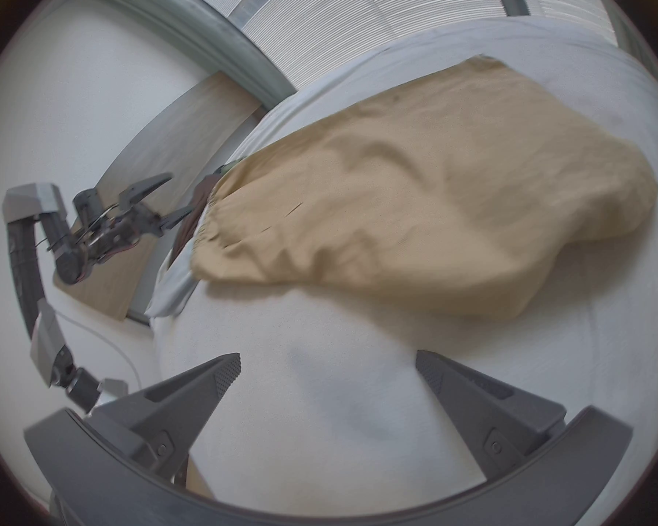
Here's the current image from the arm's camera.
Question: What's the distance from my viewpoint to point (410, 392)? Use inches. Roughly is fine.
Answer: 3in

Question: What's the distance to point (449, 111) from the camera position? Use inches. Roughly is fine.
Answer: 5in

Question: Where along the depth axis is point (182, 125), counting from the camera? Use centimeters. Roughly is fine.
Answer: 69cm

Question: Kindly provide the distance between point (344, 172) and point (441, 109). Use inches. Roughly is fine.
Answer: 5in

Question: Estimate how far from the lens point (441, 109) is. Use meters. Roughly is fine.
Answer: 0.14m

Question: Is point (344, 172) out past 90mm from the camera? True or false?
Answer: true

